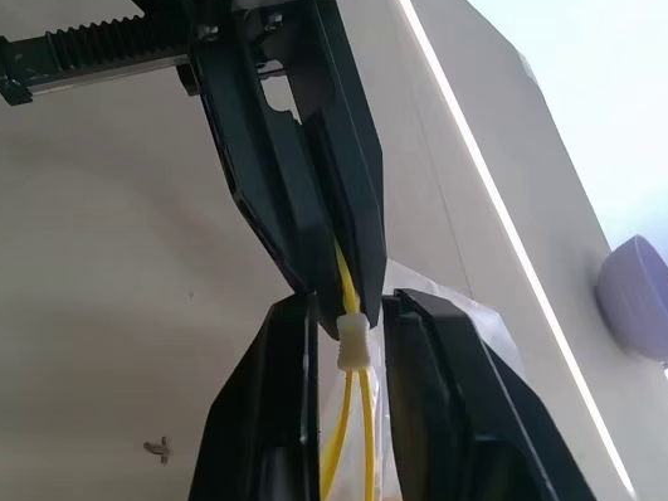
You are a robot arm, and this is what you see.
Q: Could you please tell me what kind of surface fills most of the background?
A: A plain, pale greyish surface
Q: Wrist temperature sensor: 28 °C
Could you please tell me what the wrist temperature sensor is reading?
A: The wrist temperature sensor is reading 28 °C.
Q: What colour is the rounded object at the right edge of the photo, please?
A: Light purple
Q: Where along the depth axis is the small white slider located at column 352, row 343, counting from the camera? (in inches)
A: Approx. 3.9 inches
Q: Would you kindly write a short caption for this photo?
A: A black gripper is positioned around a small white piece on a yellow strip attached to clear plastic.
